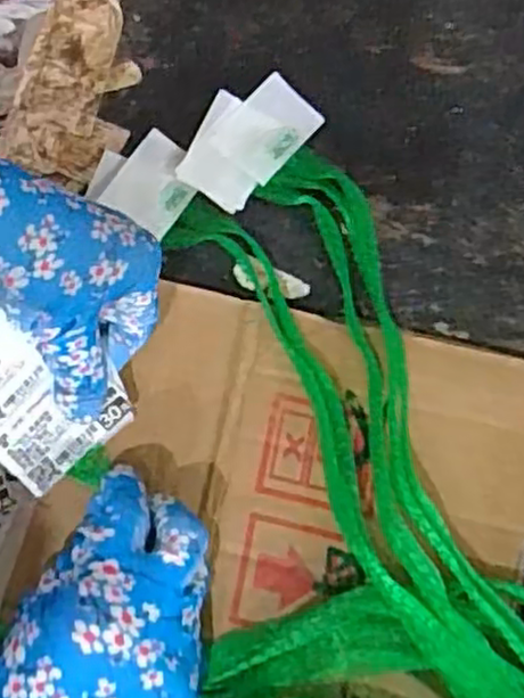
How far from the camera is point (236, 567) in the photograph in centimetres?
38.7

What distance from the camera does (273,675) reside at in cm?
36.0

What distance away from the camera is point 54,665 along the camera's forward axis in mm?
311

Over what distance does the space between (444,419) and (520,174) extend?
15.0 centimetres

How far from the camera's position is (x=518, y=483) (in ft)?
1.321

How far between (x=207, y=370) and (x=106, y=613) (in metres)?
0.128

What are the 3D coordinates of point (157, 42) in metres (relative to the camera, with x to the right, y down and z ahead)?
(-0.062, -0.183, 0.438)

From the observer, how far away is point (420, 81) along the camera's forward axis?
0.451 m

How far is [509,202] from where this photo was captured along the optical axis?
17.44 inches

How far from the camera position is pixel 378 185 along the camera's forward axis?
1.432ft

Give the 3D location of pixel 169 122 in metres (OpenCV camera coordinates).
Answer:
(-0.053, -0.129, 0.424)

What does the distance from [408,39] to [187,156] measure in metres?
0.157

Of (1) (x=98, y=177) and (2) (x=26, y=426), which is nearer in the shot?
(2) (x=26, y=426)

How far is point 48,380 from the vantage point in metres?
0.366

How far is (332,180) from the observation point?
0.421 meters

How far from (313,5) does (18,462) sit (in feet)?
1.016

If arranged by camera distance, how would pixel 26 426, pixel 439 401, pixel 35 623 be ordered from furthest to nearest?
pixel 439 401, pixel 26 426, pixel 35 623

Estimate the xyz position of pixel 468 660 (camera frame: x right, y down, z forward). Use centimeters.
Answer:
(8.4, 12.3, 36.1)

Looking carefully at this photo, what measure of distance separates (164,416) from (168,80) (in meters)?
0.191

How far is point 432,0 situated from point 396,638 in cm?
35.0

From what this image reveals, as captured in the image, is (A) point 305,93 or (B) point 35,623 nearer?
(B) point 35,623

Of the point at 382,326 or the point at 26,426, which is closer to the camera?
the point at 26,426

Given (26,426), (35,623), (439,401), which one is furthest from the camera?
(439,401)
